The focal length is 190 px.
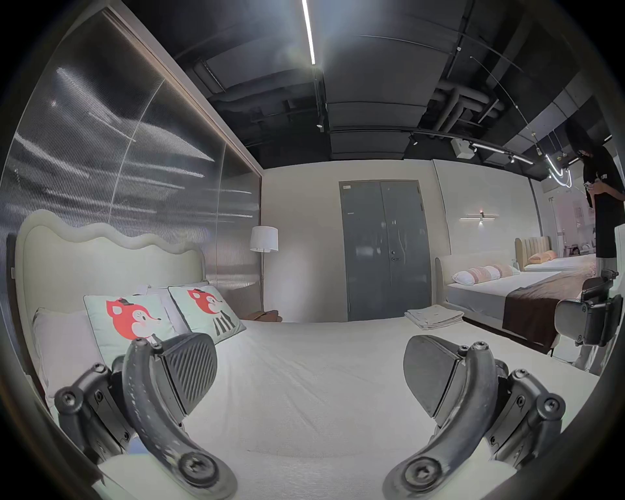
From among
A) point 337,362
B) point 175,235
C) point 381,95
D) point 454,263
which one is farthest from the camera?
point 454,263

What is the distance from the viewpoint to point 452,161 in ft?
9.013

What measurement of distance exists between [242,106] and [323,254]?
2.903m

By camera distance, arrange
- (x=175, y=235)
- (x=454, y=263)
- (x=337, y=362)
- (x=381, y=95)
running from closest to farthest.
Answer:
(x=337, y=362) → (x=175, y=235) → (x=381, y=95) → (x=454, y=263)

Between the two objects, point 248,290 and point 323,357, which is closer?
point 323,357

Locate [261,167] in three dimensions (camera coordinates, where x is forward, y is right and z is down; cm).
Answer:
(309.1, -93.5, -151.1)

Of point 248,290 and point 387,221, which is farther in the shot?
point 387,221

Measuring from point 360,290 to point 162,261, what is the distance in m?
2.592

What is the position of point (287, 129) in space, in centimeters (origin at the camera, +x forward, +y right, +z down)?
(325.9, -51.4, -245.8)

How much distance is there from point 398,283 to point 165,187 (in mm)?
3172

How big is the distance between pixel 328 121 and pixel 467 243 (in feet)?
10.076

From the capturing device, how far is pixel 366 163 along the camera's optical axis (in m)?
2.983

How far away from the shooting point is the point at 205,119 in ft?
4.924

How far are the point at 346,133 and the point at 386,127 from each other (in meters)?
0.608

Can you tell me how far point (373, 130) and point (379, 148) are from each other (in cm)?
53.7

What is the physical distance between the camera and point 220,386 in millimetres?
473

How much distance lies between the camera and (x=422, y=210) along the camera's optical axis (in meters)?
2.783

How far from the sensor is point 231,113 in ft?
8.485

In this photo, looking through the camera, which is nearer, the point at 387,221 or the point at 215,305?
the point at 215,305

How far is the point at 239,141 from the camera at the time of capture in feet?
7.310

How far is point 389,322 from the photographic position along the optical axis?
1.117 meters

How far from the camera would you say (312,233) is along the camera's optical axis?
9.745 ft

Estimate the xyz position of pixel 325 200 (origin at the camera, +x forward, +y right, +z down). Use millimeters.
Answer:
(3006, 211, -828)
